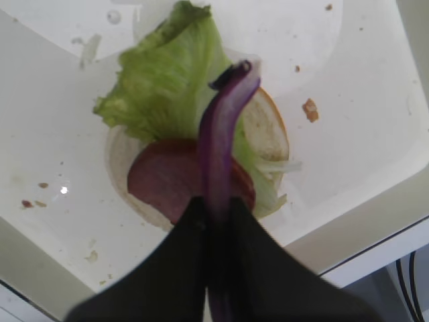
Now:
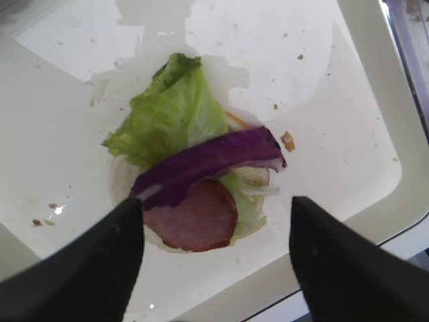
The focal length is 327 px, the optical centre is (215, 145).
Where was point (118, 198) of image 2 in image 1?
[116, 175]
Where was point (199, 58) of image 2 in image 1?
[208, 7]
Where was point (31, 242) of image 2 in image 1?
[22, 225]
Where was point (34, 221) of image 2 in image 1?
[23, 202]
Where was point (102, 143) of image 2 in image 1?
[93, 111]
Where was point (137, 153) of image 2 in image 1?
[135, 123]
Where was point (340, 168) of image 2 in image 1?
[368, 141]
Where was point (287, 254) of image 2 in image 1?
[305, 236]
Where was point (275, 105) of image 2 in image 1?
[297, 67]
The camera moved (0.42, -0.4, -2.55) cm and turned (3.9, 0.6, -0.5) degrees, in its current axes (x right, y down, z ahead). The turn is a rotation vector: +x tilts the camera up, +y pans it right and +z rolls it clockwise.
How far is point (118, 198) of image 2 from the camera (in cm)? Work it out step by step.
Same point in image 1: (116, 175)
Lens distortion: small
Without the rotation = (116, 175) rotated by (-3.9, -0.6, 0.5) degrees = (111, 197)
Parallax in x = 111 - 118 = -7 px, too small to triangulate
Depth by eye: about 19.4 cm
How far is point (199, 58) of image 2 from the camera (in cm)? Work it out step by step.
Same point in image 1: (208, 7)
Lens distortion: small
Without the rotation = (208, 7) rotated by (-3.9, -0.6, 0.5) degrees = (206, 32)
Parallax in y = 32 - 58 = -26 px
Pixels from centre = 32 - 145 = -113 px
Depth = (focal length * move down - pixels from centre * move ahead) / parallax = (327 * (-0.4) - (-113) * (-2.55)) / (-26) = (-130.8 - 288.15) / (-26) = -418.95 / (-26) = 16.1 cm
